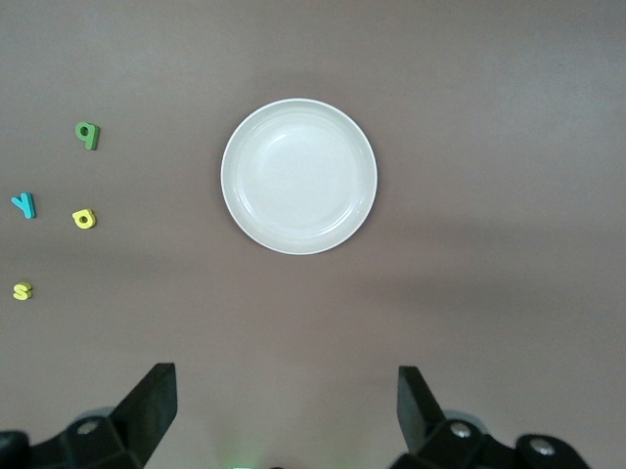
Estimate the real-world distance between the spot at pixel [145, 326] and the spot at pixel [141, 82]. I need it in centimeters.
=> 34.6 cm
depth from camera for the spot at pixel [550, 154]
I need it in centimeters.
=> 49.1 cm
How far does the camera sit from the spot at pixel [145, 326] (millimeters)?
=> 567 mm
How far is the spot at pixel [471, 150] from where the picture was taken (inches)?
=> 19.3 in
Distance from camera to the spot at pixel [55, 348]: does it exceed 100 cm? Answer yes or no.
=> No
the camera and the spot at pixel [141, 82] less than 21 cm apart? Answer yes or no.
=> No
